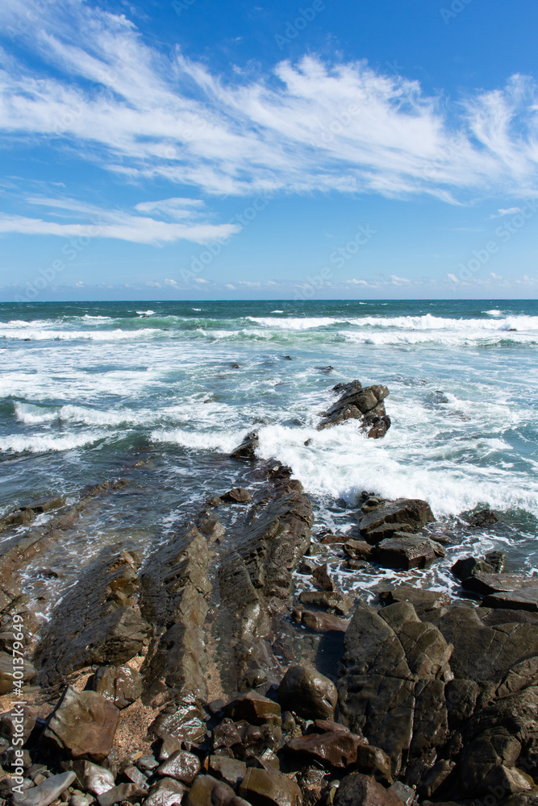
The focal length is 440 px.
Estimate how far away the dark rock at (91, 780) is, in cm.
338.1
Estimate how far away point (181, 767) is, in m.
3.516
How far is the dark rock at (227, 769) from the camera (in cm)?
344.1
